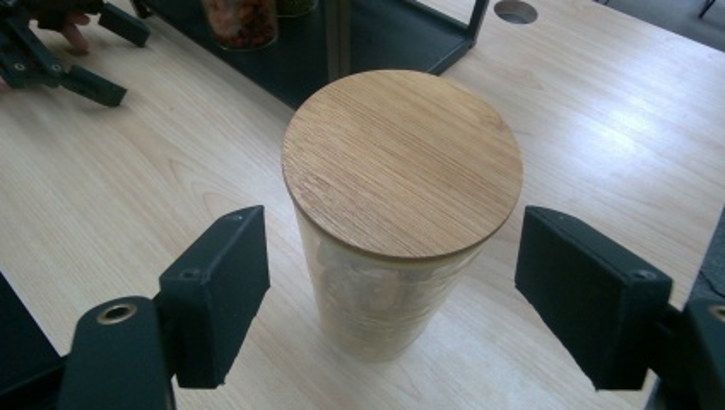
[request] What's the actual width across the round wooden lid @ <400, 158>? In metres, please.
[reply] Approx. 0.066 m.
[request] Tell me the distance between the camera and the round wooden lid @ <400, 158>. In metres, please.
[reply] Approx. 0.104 m.
